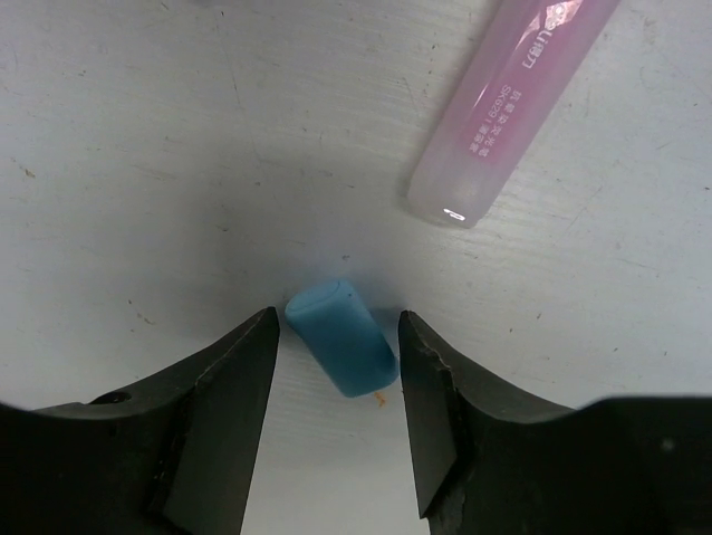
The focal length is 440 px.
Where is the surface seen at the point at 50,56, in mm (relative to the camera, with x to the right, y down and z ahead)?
(-78, -54, 112)

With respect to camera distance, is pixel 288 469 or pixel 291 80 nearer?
pixel 291 80

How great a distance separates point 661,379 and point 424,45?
15.0 cm

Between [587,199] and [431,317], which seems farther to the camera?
[431,317]

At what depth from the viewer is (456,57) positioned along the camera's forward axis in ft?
0.367

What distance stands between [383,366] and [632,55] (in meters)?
0.113

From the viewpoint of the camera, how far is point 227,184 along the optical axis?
0.421ft

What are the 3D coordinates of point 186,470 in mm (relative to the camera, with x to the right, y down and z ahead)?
(-28, 33, 71)

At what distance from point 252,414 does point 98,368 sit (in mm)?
84

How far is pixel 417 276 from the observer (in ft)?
0.469

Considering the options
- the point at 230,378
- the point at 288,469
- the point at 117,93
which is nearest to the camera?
the point at 230,378

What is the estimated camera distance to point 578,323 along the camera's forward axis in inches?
5.98

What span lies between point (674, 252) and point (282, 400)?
14.6 centimetres

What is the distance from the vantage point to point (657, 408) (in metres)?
0.034

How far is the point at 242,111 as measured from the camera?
0.118 meters

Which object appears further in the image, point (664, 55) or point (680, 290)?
point (680, 290)

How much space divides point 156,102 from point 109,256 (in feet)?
0.174

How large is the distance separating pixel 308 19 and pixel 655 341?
0.511 feet

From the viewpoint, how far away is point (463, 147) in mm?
111

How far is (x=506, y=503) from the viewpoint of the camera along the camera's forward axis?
55mm

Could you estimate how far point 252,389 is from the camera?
0.115 m

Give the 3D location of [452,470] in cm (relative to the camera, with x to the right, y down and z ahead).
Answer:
(1.6, 3.4, 7.2)

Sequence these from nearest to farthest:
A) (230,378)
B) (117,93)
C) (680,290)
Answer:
(230,378)
(117,93)
(680,290)
